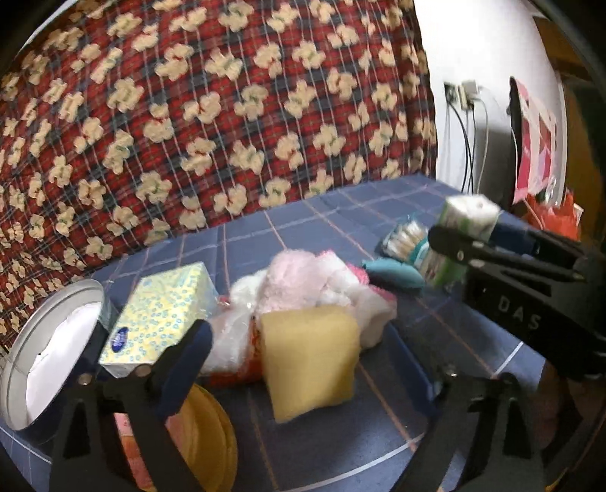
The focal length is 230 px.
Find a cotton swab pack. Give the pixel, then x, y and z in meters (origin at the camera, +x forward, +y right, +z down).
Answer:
[407,242], at (0.255, 0.133, -0.020)

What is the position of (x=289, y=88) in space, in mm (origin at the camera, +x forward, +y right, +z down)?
(382, -14, -351)

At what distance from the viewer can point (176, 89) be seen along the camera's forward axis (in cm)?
29.6

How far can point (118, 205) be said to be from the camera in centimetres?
36.0

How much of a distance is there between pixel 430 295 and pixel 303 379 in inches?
6.59

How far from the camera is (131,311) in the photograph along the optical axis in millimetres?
181

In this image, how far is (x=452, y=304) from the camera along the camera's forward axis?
7.55 inches

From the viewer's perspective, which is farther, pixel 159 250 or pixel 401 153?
pixel 401 153

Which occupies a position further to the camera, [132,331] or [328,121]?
[328,121]

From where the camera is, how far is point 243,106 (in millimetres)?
367

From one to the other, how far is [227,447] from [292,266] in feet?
0.41

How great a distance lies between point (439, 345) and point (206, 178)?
462mm

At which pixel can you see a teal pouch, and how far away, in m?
(394, 271), 0.229 m

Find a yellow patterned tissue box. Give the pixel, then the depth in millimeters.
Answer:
[159, 318], 168 millimeters

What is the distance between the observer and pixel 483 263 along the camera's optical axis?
7.2 cm

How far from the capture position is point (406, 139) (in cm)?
51.6

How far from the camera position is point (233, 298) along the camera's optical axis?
0.632 feet

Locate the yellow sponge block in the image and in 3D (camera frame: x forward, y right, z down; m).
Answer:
(309, 356), at (0.115, 0.007, 0.051)

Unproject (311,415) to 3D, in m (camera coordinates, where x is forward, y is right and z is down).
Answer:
(0.136, 0.011, 0.110)

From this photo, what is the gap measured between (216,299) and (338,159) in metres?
0.41

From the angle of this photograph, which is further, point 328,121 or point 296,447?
point 328,121
